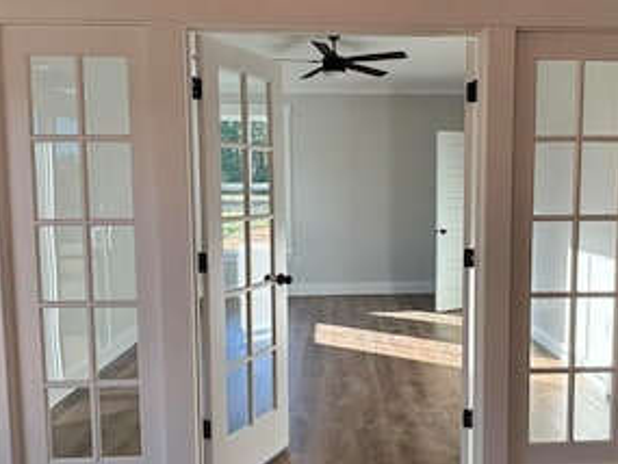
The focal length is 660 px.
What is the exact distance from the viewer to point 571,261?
2760 mm

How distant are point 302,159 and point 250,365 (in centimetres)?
465

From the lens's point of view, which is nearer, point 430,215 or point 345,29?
point 345,29

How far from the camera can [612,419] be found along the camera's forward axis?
2788mm

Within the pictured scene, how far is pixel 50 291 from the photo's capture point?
2.80 meters

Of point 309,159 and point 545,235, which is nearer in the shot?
point 545,235

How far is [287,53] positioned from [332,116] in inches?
69.0

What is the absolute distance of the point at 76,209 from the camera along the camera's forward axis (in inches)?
109

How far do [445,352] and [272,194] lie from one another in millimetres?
2524

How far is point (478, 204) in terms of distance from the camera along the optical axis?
8.84ft

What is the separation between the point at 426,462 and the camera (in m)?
3.19

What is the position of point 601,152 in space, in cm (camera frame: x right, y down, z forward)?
(126, -34, 269)

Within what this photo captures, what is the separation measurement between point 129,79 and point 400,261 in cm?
534

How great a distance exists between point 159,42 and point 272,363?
1.59m

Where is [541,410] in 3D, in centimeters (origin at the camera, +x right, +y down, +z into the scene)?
(103, 79, 281)

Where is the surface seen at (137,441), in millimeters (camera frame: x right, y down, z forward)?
(-705, 881, 2849)

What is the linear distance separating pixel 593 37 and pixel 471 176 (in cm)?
75

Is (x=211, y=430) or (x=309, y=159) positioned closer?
(x=211, y=430)

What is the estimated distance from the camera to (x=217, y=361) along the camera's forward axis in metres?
2.91

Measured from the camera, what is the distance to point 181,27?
2.63 meters

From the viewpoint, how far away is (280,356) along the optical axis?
3.36 meters
